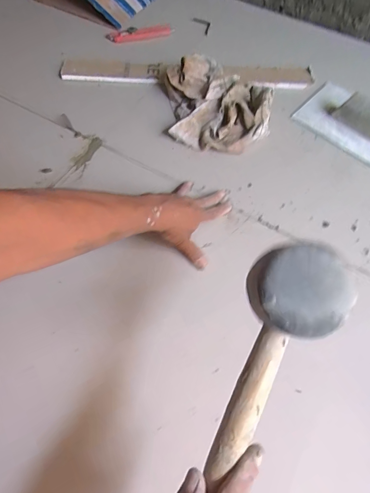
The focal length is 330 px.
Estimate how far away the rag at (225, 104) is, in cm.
63.9
